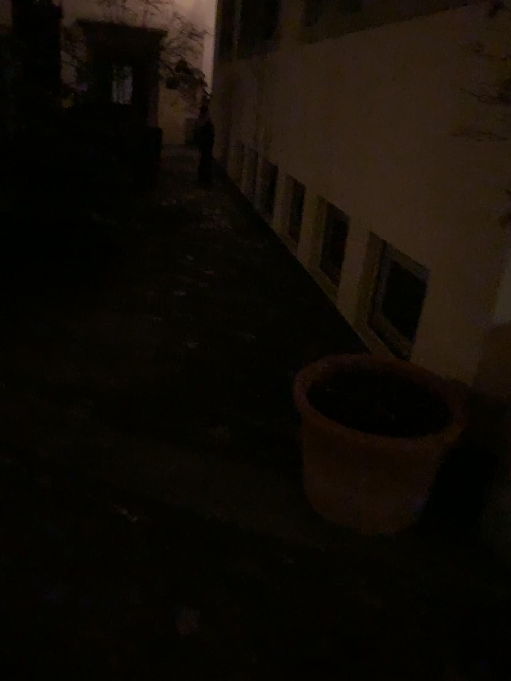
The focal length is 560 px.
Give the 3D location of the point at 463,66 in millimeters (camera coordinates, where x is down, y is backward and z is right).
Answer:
(-1041, -2205, 815)

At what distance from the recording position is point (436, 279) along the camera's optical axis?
2402 millimetres

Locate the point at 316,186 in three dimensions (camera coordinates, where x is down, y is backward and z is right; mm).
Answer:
(-1059, -4070, 449)

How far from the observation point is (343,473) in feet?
5.95

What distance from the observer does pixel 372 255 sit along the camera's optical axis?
11.0ft

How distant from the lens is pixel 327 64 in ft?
13.5

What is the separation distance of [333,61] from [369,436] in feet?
10.5

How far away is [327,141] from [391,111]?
108 cm

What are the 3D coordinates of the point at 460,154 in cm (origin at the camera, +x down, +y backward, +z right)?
(-71, -223, 81)

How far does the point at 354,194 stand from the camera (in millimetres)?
3367

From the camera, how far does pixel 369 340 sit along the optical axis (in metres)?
3.28

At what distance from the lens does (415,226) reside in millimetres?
2631

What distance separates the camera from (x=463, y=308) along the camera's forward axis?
2.16 m

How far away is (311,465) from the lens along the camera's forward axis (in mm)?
1951
